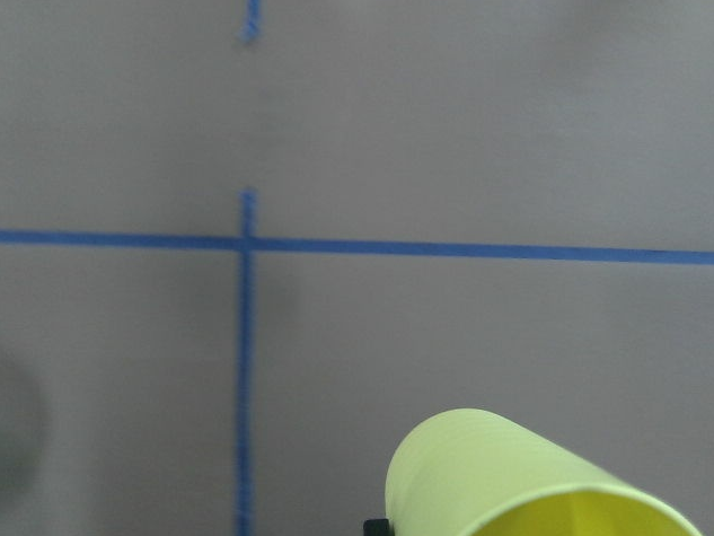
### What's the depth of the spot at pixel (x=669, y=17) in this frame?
Around 41.4cm.

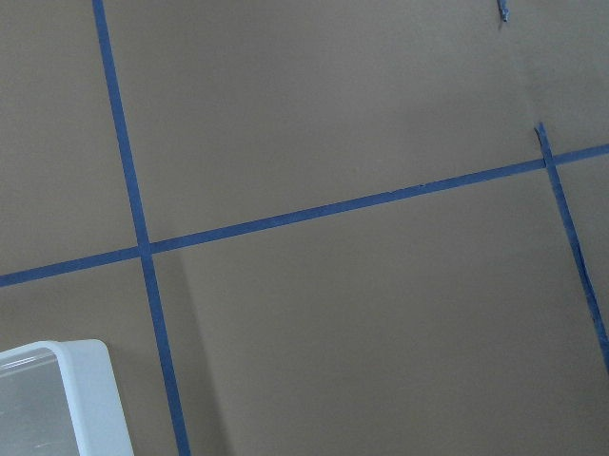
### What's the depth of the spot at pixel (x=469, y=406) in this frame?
Around 40.2cm.

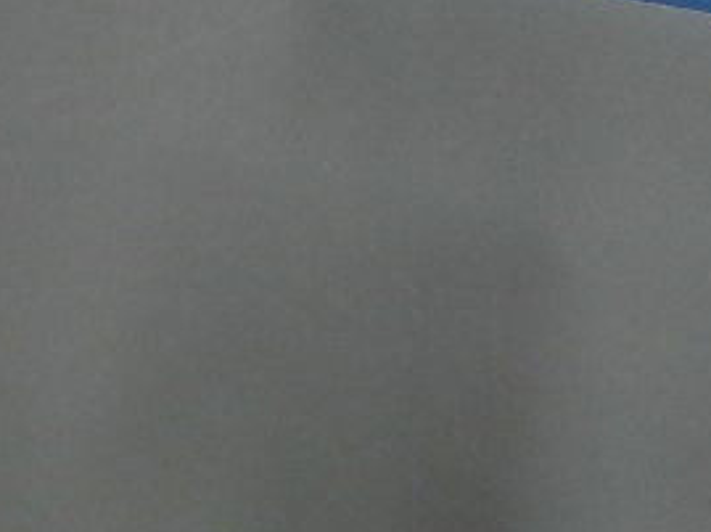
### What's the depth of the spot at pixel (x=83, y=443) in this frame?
Around 39.5cm.

